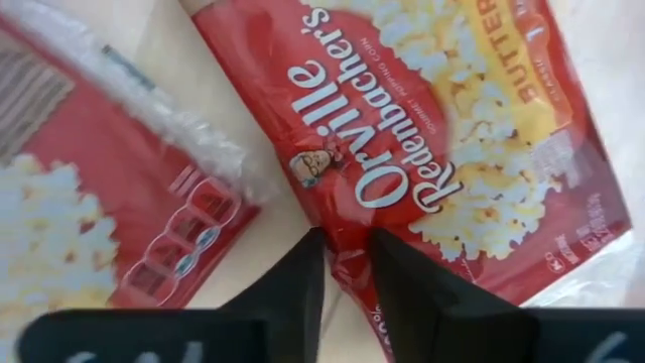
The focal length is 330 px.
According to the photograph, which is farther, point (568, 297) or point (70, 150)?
point (568, 297)

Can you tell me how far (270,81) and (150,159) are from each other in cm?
4.0

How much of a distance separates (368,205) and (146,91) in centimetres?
7.3

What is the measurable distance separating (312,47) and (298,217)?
5.2 centimetres

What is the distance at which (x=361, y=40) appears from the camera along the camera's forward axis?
0.093 m

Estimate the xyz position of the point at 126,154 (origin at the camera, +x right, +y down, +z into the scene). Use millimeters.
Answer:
(-54, -8, 90)

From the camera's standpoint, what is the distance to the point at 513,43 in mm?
100

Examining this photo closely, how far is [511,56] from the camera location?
100mm

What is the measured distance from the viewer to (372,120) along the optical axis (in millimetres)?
97

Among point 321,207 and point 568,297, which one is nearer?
point 321,207

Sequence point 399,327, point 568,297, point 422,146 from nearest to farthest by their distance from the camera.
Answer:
point 399,327
point 422,146
point 568,297

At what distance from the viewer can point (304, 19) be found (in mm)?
90

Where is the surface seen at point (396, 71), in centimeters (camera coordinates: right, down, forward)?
(2.3, -3.3, 9.6)

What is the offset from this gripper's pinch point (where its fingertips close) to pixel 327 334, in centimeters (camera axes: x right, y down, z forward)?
(-0.8, 3.4, 0.5)

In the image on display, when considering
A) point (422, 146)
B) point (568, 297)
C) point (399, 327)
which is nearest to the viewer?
point (399, 327)

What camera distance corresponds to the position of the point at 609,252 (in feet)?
0.409

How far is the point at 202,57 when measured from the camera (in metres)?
0.100

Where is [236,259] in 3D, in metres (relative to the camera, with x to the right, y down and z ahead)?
(-0.027, 0.025, 0.107)

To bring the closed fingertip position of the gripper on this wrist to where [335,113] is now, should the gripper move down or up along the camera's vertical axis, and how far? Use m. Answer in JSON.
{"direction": "up", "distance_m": 0.039}

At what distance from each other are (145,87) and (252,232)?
0.054 metres

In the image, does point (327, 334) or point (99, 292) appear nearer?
point (99, 292)

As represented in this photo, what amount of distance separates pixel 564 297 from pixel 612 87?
0.269 ft

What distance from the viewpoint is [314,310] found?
74 millimetres

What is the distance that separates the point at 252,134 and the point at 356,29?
0.145 feet

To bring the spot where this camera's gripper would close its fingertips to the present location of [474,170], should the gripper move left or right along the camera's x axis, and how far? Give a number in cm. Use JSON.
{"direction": "right", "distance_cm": 3.9}

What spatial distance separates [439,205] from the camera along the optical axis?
104 mm

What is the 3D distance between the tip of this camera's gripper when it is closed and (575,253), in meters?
0.076
